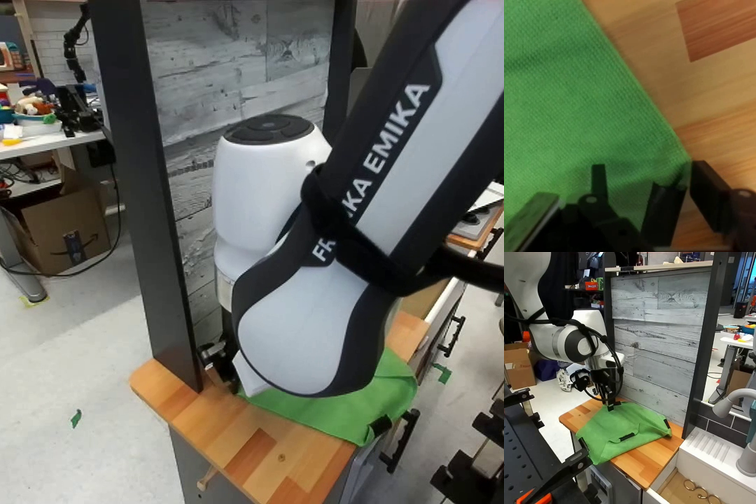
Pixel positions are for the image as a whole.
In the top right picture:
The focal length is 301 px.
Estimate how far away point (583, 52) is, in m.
0.15
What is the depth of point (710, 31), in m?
0.15
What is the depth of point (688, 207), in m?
0.19
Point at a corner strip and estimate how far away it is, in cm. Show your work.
Location: (662, 213)
Edges: (646, 210), (678, 219)
Size in pixels = sqrt((678 - 646)^2 + (219 - 210)^2) = 33 px
Actual size ≈ 2.0 cm
Distance = focal length * actual size / size in pixels = 301 * 2.0 / 33 = 18.2 cm
